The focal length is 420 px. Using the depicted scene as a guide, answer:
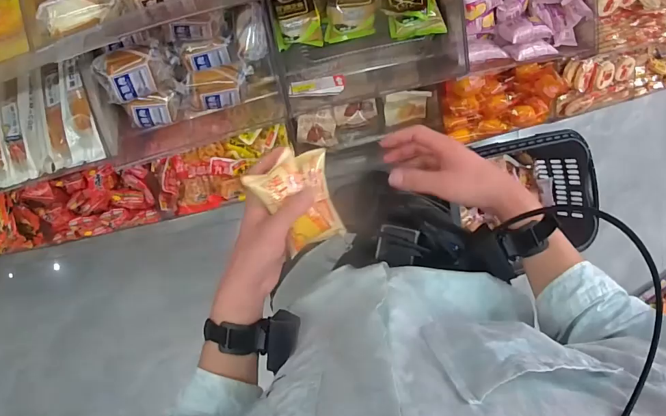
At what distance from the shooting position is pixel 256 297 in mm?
447

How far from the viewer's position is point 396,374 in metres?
0.297

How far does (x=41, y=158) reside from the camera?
0.609 m

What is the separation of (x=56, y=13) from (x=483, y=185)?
1.728 feet

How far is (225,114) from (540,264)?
597mm

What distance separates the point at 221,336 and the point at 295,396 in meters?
0.148

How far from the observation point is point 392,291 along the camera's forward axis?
41.4cm

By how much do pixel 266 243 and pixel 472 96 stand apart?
542 mm

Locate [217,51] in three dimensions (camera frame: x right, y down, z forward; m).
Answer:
(-0.194, -0.249, 0.637)

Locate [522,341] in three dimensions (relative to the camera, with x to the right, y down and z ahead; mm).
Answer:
(149, 114, 305)

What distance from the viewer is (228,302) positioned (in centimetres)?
43.5

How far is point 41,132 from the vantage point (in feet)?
2.000

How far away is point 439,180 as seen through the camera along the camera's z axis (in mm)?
444

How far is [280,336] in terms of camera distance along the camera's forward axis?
1.464ft

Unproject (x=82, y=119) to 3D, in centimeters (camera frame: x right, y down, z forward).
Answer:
(-40.7, -12.4, 57.8)

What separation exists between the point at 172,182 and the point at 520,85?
770mm

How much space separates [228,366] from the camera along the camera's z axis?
16.74 inches
